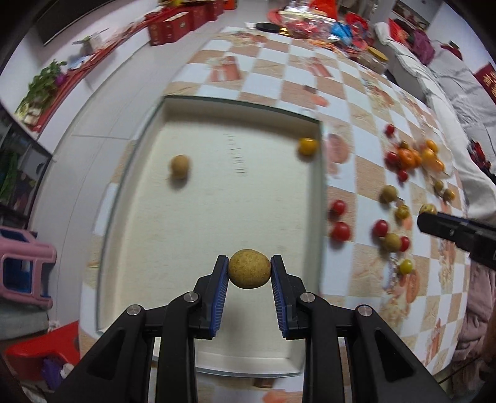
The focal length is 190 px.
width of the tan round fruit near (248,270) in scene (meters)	0.025
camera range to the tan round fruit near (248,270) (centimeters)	10.4
